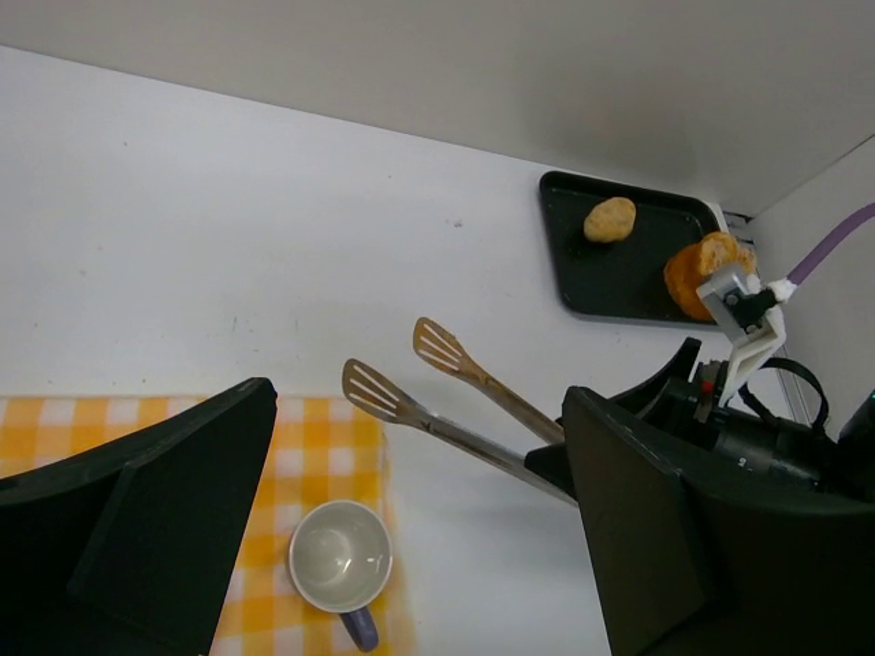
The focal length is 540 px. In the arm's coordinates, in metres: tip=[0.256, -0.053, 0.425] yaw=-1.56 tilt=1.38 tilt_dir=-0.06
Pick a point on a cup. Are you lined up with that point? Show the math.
Cup: at (342, 558)
Where the gripper would land if lowered straight down: (276, 545)
Error right in the image ~ 0.055 m
Error up in the image ~ -0.012 m
Image right, in the arm's axes = (cos(yaw), sin(yaw)) = (cos(-1.56), sin(-1.56)) = (0.011, -1.000)
Image up, in the arm's axes = (-sin(yaw), cos(yaw)) = (1.000, 0.011)
Move = error right * image right + error up * image up = 0.055 * (0.011, -1.000) + (-0.012) * (1.000, 0.011) = (-0.011, -0.055) m
New position = tip + move = (0.256, -0.053) + (-0.011, -0.055) = (0.245, -0.108) m
Distance to move = sqrt((-0.011)**2 + (-0.055)**2) = 0.056 m
Lined up (within 0.02 m)? 0.056 >= 0.02, so no
